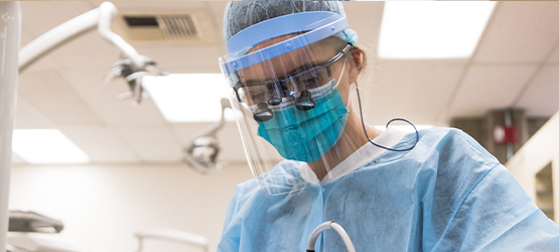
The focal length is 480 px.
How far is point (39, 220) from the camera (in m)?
0.95
